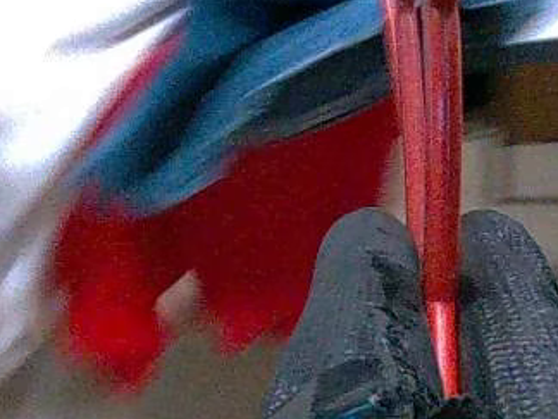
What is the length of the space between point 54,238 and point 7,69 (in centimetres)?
9.9

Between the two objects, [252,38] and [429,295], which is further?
[252,38]

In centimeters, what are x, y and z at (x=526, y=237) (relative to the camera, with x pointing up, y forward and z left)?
(-0.3, 7.8, -2.9)

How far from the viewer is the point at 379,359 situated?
0.060 meters

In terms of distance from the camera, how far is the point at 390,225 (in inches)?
3.14

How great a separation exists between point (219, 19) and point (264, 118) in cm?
4.9

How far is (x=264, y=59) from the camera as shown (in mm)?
318

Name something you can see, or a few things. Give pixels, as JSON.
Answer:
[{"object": "red hanger", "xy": [415, 80]}]

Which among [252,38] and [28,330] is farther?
[28,330]

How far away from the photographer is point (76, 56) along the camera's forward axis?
362mm

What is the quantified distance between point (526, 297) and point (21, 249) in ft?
1.230

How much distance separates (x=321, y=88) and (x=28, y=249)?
0.194m

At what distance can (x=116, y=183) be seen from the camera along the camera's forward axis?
34.4 centimetres

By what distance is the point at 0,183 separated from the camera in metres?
0.372

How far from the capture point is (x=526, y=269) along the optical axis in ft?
0.233

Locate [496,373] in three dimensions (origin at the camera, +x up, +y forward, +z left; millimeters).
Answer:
(-15, 61, -19)

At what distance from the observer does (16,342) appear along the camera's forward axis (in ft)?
1.497
